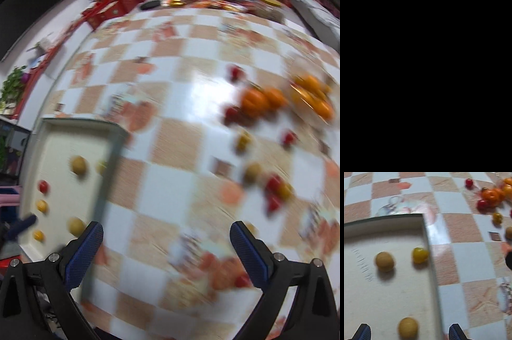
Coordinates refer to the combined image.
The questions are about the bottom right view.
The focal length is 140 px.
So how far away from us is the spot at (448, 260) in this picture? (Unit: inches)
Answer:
8.7 inches from the camera.
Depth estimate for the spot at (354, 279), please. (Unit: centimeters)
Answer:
I'd say 18.8 centimeters.
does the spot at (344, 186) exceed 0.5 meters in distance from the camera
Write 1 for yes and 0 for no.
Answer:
0
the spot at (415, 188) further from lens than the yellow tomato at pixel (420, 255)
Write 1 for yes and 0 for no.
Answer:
1
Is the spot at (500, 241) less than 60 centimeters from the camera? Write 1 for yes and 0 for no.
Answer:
1
